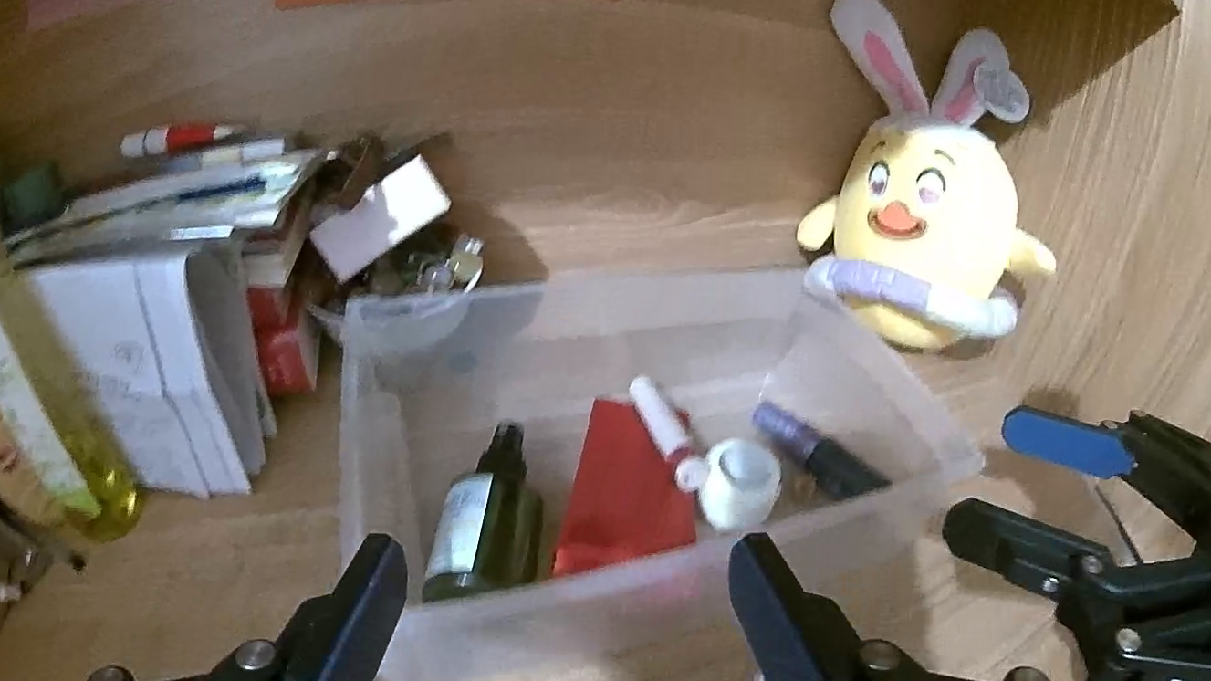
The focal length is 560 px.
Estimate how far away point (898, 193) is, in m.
0.326
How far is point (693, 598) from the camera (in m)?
0.185
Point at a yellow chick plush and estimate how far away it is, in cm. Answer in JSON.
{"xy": [922, 218], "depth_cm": 31.5}
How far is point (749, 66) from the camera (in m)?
0.337
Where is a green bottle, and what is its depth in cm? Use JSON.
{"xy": [485, 543], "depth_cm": 19.2}
